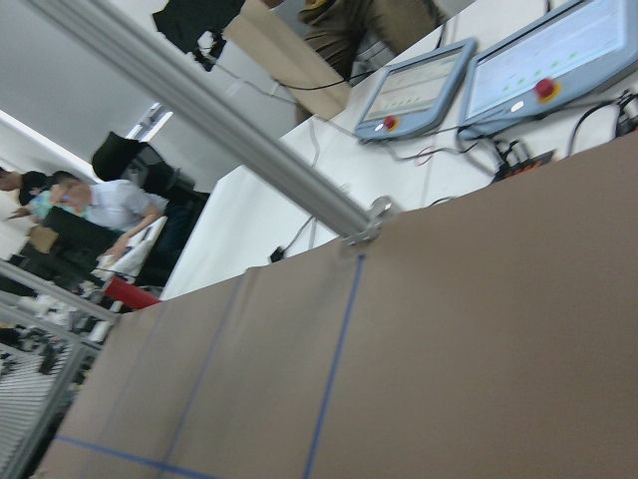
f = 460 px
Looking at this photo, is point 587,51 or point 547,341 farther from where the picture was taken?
point 587,51

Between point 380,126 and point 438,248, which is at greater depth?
point 380,126

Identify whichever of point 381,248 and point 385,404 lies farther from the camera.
point 381,248

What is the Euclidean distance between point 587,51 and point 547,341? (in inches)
18.9 inches

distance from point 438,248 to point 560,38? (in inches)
17.4 inches

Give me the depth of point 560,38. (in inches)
27.5 inches

